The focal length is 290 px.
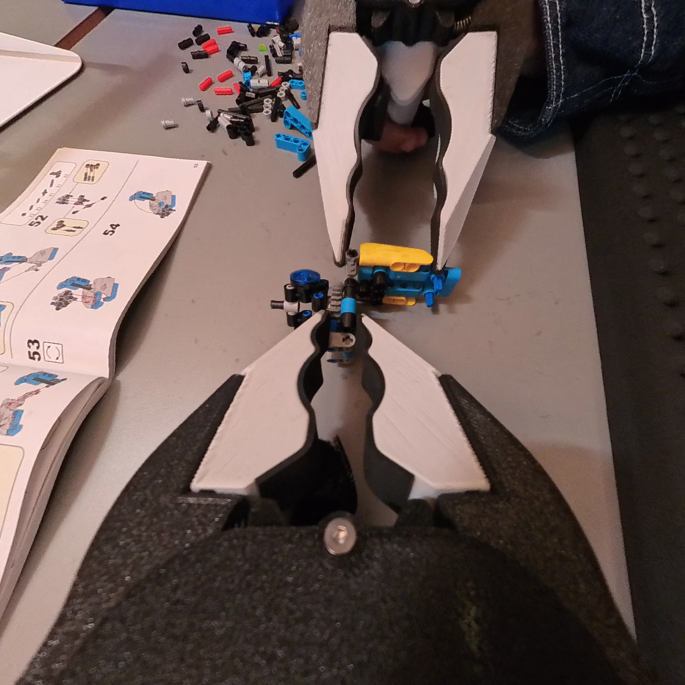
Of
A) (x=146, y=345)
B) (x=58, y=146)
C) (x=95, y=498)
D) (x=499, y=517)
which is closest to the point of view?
(x=499, y=517)

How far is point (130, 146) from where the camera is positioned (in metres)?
0.249

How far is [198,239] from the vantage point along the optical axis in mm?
210

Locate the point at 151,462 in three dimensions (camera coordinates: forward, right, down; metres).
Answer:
(0.067, -0.044, 0.028)

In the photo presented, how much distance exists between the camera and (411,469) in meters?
0.066

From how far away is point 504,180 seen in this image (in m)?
0.234

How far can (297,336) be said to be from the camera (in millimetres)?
114

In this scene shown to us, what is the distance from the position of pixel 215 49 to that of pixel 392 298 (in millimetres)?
339

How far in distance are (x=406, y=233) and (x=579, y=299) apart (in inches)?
4.75

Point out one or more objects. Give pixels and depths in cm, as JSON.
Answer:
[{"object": "open instruction booklet", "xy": [88, 259], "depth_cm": 19.0}, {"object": "yellow assembly", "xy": [395, 259], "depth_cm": 15.2}, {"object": "blue bin", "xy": [183, 4], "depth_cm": 32.9}, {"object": "grey table", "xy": [506, 335], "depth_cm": 18.0}, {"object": "black perforated mat", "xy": [639, 335], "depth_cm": 16.3}]

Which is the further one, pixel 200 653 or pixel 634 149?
pixel 634 149

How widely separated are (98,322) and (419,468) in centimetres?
18.9

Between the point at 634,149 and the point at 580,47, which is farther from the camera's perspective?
the point at 634,149

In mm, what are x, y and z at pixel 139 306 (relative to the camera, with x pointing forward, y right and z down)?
(188, -129, -22)

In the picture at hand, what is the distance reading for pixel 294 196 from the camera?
227 millimetres

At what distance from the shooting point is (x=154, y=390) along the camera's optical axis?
16.6 centimetres

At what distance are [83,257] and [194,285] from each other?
2.84 inches

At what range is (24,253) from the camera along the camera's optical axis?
0.191 metres
